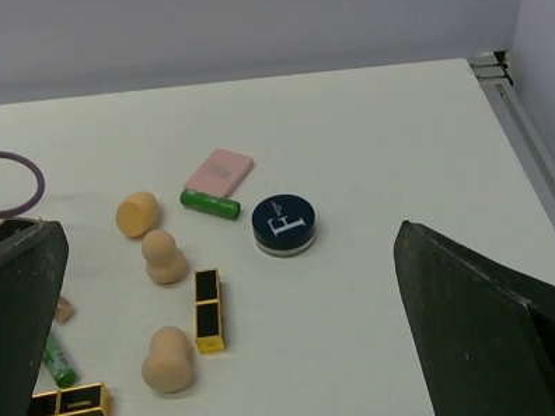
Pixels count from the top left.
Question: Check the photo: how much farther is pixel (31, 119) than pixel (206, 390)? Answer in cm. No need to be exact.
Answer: 30 centimeters

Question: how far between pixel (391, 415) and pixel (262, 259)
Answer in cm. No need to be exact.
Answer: 18 centimeters

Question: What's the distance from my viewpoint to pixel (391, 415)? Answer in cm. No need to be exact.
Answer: 44 centimeters

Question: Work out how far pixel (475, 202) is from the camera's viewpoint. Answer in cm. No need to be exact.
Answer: 58 centimeters

